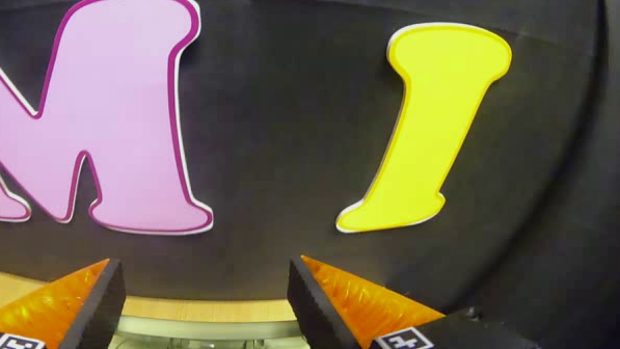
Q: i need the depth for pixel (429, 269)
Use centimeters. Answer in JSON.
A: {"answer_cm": 58.5}
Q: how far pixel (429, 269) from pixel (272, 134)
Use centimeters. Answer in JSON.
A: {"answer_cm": 46.0}
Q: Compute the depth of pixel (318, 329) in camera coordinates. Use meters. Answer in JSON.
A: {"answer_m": 0.116}
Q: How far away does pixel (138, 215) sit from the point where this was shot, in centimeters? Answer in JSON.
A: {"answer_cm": 33.8}
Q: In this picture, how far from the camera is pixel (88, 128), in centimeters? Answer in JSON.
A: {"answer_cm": 25.4}
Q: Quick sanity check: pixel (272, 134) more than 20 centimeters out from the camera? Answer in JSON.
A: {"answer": true}
